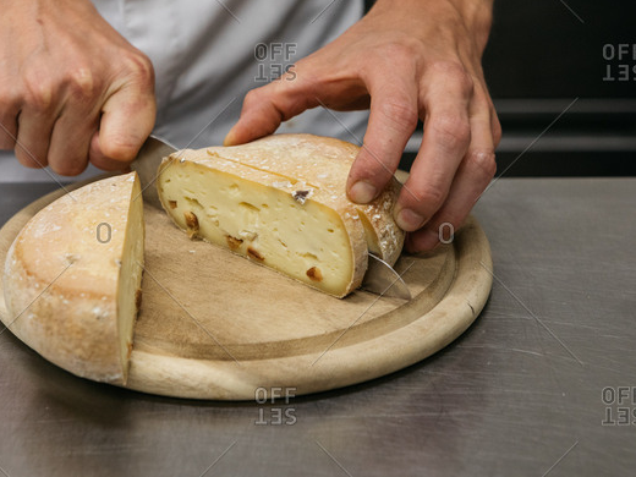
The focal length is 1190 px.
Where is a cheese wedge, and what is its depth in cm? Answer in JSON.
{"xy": [281, 208], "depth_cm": 69.1}
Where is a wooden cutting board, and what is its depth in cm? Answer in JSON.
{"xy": [274, 316], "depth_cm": 64.1}
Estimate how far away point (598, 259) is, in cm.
71.6
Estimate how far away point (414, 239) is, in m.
0.704
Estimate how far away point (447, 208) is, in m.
0.693
